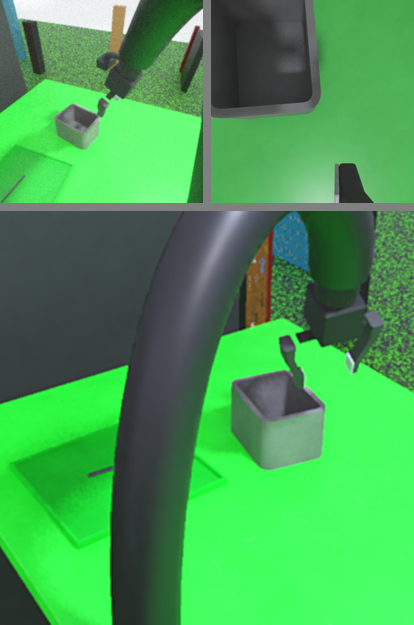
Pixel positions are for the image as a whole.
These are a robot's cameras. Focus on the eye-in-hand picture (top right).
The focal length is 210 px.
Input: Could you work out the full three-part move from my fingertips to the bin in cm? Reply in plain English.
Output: Estimate: 6.5 cm left, 4.8 cm up and 18.4 cm forward.
